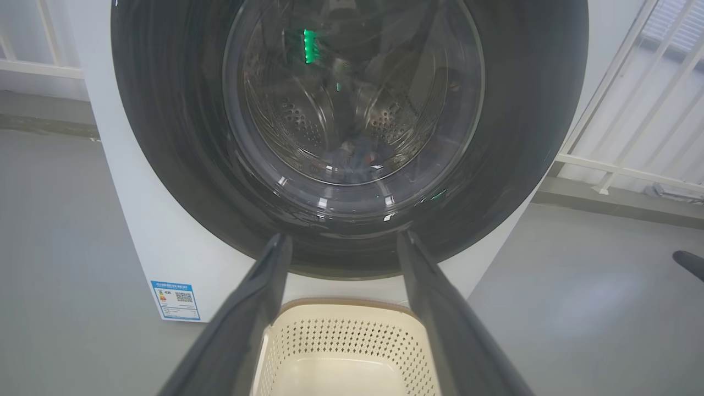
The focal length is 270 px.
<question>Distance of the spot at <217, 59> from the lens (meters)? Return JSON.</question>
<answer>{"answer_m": 0.279}</answer>
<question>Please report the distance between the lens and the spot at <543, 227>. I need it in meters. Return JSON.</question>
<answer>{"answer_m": 1.139}</answer>
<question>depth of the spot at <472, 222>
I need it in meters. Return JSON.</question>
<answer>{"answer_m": 0.363}</answer>
